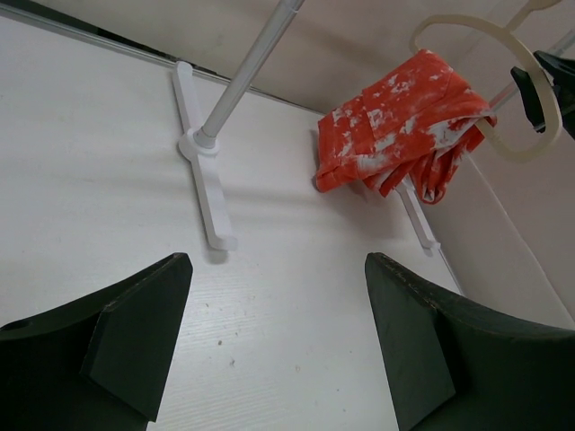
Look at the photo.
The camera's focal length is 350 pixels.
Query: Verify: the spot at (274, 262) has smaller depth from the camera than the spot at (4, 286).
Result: No
